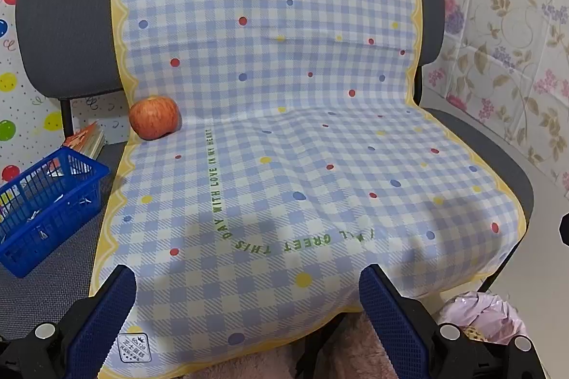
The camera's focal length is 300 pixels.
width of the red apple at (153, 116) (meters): 0.081
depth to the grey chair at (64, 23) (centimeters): 36.3
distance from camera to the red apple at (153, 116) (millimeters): 432
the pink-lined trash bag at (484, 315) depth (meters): 0.389
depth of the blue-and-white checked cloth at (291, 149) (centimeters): 41.1
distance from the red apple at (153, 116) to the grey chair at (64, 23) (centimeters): 23.0
